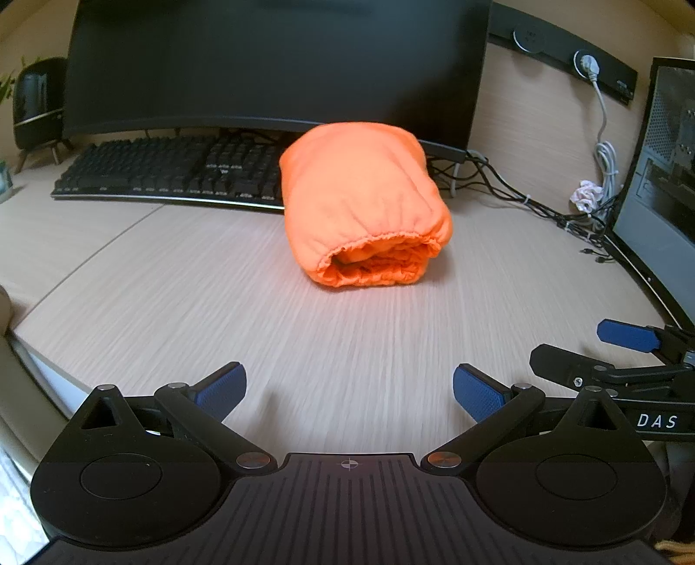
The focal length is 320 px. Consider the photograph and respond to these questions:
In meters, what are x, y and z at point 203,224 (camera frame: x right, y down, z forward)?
(-0.170, -0.075, 0.330)

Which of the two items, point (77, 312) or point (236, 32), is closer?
point (77, 312)

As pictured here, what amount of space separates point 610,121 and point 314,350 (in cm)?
74.1

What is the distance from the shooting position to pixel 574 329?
287mm

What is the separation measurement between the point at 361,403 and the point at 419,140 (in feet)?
1.085

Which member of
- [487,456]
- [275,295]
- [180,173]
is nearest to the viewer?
[487,456]

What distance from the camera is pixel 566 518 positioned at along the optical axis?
3.8cm

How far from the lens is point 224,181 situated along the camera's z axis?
0.361 meters

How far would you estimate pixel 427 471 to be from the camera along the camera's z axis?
0.062 metres

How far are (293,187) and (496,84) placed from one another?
0.499 meters

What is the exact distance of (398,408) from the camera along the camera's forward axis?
18.8 cm

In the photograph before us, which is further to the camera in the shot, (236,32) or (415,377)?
(236,32)

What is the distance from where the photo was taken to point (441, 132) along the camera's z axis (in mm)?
372

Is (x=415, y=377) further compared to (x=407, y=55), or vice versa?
(x=407, y=55)

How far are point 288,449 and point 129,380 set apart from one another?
0.111 metres

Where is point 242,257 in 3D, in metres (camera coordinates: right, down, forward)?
(-0.105, -0.033, 0.290)

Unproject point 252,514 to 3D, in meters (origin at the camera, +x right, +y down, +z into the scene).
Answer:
(-0.019, 0.040, 0.046)

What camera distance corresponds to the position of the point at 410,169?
0.267 metres

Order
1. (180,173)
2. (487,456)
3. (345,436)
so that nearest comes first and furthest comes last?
(487,456) → (345,436) → (180,173)

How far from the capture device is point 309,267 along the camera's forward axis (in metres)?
0.246

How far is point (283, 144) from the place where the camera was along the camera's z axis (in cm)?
43.3

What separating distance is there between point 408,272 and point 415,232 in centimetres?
5.5

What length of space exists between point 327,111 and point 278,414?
1.150 ft
